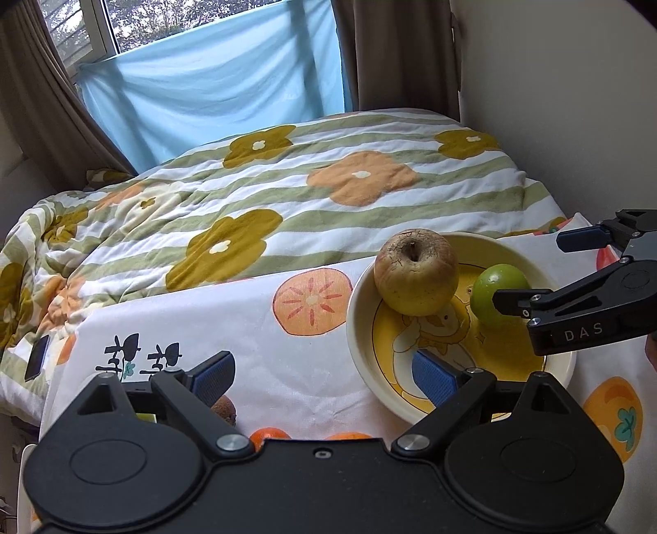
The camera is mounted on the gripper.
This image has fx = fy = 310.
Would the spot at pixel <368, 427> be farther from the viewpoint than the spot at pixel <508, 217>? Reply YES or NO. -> NO.
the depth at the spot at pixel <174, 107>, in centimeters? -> 118.8 centimetres.
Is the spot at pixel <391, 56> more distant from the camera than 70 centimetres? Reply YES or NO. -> YES.
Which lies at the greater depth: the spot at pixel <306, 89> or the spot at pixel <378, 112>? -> The spot at pixel <306, 89>.
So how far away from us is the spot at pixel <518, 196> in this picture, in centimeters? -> 61.0 centimetres.
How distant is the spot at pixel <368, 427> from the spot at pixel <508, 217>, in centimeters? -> 59.2 centimetres.
